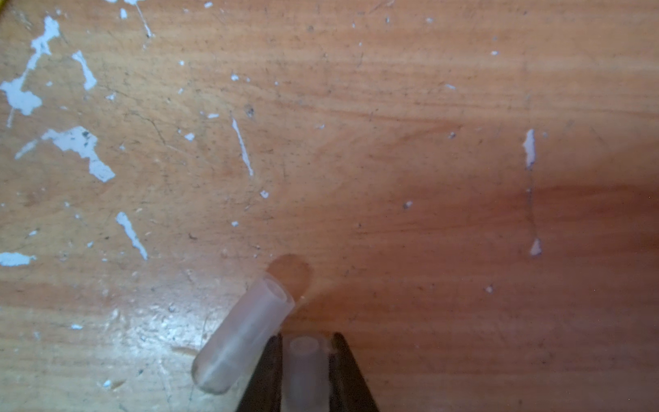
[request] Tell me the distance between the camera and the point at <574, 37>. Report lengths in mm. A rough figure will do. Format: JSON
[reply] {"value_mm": 105}
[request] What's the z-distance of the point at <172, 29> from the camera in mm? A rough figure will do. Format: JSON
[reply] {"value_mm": 97}
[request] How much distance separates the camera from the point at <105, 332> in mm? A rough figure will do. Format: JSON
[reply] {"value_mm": 96}
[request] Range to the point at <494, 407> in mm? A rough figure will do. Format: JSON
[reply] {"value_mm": 104}
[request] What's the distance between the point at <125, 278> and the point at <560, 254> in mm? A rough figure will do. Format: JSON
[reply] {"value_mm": 158}
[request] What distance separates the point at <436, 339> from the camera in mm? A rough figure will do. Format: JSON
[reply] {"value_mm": 103}
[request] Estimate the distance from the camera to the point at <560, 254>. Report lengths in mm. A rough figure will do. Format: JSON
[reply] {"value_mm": 105}
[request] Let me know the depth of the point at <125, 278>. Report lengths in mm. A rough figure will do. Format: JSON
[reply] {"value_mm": 97}
